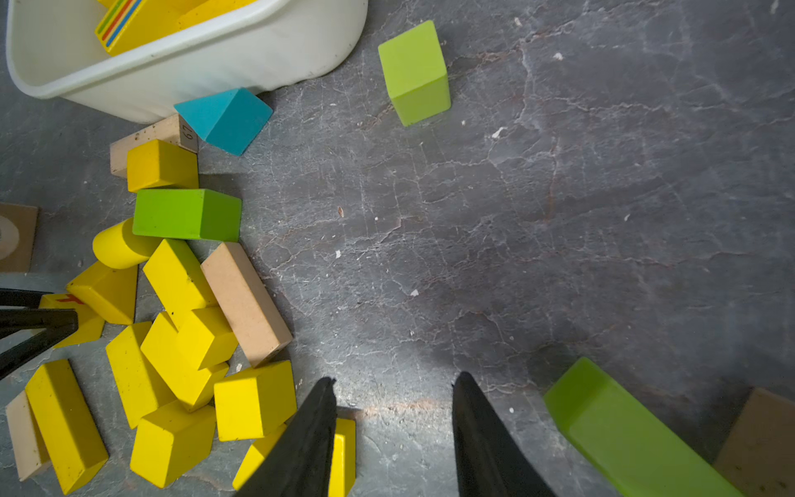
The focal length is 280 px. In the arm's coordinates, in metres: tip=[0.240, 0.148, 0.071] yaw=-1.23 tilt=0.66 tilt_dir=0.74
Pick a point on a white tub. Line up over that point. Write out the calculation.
White tub: at (194, 82)
Where the gripper would land: (424, 354)
Error right in the image ≈ -0.133 m
Error up in the image ≈ 0.149 m
Image right, in the arm's axes = (cos(yaw), sin(yaw)) = (cos(-1.23), sin(-1.23)) = (0.334, -0.942)
Image up, in the arm's axes = (-sin(yaw), cos(yaw)) = (0.942, 0.334)
Move = error right * image right + error up * image up = -0.133 * (0.334, -0.942) + 0.149 * (0.942, 0.334) = (0.096, 0.175) m
Target = tip + move = (0.240, 0.148) + (0.096, 0.175) = (0.336, 0.323) m
Length of the move = sqrt(0.096^2 + 0.175^2) = 0.200 m
Already lined up (within 0.02 m)? 0.200 >= 0.02, so no
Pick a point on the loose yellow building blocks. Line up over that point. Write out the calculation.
Loose yellow building blocks: at (181, 280)
Where the gripper would land: (424, 354)
Error right in the image ≈ -0.164 m
Error up in the image ≈ 0.037 m
Image right, in the arm's axes = (cos(yaw), sin(yaw)) = (cos(-1.23), sin(-1.23)) = (0.334, -0.942)
Image up, in the arm's axes = (-sin(yaw), cos(yaw)) = (0.942, 0.334)
Move = error right * image right + error up * image up = -0.164 * (0.334, -0.942) + 0.037 * (0.942, 0.334) = (-0.020, 0.167) m
Target = tip + move = (0.240, 0.148) + (-0.020, 0.167) = (0.220, 0.315) m
Length of the move = sqrt((-0.020)^2 + 0.167^2) = 0.168 m
Already lined up (within 0.02 m)? 0.168 >= 0.02, so no
